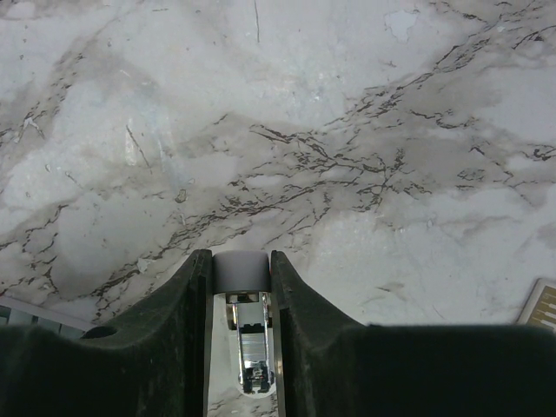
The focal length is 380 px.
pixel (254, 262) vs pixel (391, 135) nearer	pixel (254, 262)
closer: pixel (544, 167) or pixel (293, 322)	pixel (293, 322)
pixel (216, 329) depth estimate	21.2 centimeters
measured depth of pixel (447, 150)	19.8 centimeters
